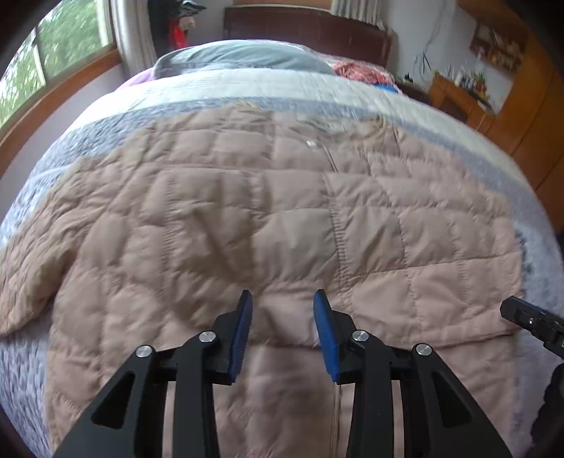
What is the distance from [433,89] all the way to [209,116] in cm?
284.5

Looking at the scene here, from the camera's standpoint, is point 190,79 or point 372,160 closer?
point 372,160

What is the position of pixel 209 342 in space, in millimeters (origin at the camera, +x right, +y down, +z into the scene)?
(-27, 39, 72)

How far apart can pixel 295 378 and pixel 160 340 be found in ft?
0.29

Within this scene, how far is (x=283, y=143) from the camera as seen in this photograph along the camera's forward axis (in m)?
0.22

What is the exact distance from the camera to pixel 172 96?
0.32 metres

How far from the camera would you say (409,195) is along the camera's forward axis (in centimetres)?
19.0

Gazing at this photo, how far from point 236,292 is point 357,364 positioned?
0.290 ft

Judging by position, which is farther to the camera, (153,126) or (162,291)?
(153,126)

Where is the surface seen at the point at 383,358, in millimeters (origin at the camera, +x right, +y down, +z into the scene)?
(36, 42, 63)

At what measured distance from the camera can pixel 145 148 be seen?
21.3 centimetres

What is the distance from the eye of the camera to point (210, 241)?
0.474 ft

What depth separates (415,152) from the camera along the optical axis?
25.6 centimetres

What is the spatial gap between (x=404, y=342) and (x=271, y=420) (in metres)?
0.10

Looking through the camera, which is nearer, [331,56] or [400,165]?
[400,165]

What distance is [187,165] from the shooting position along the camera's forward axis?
0.607ft

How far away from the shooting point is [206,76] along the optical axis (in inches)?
14.81

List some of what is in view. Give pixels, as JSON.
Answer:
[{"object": "bed", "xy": [106, 130]}, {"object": "beige quilted jacket", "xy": [275, 218]}]
